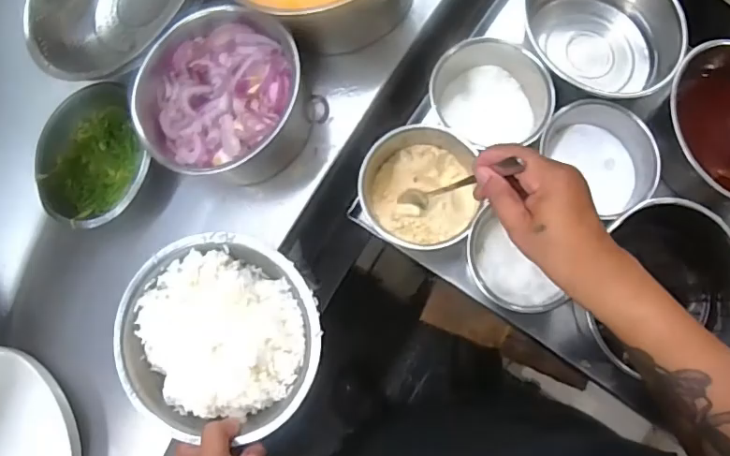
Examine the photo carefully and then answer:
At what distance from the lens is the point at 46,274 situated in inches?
23.61

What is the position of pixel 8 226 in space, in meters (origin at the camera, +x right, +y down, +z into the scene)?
(-0.437, -0.017, 0.617)

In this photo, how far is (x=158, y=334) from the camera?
464 millimetres

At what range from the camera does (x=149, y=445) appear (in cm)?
57.1

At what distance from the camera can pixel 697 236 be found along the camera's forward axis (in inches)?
22.63

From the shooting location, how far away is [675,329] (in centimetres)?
36.2

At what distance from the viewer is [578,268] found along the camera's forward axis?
0.390 meters

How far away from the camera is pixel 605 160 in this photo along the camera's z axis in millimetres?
597

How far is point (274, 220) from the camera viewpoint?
1.902ft

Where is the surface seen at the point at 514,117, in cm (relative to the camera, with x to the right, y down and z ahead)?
(16.6, -12.7, 63.1)

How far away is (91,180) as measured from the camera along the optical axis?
22.62 inches

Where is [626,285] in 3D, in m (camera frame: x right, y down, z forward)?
(0.184, 0.037, 0.379)
